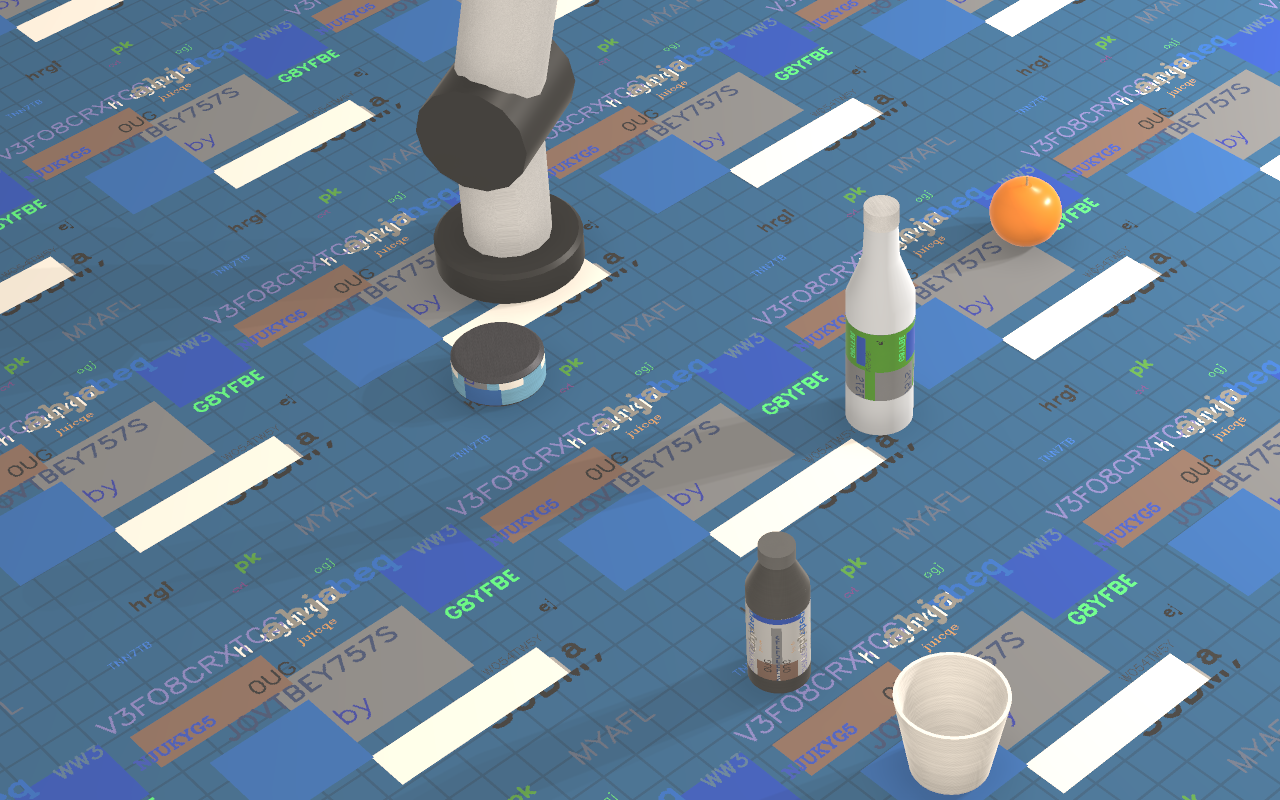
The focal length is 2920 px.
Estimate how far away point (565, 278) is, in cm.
273.9
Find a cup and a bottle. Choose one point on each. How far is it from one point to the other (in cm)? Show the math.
Cup: pixel (951, 719), depth ≈ 229.3 cm
Bottle: pixel (778, 617), depth ≈ 228.8 cm
Offset across the image ≈ 15.8 cm
Depth offset = 229.3 − 228.8 = 0.5 cm
Straight-line distance = √(offset across the image² + depth offset²) = √(15.8² + 0.5²) = 15.8 cm
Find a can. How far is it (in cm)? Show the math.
Position in the image: (498, 364)
Edge pixels: (452, 369), (544, 358)
Size in pixels = √((544 − 452)² + (369 − 358)²) = 93 px
Actual size ≈ 8.3 cm
Distance = focal length × actual size / size in pixels = 2920 × 8.3 / 93 = 260.6 cm
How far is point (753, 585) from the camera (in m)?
2.287
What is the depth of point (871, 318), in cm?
248.6
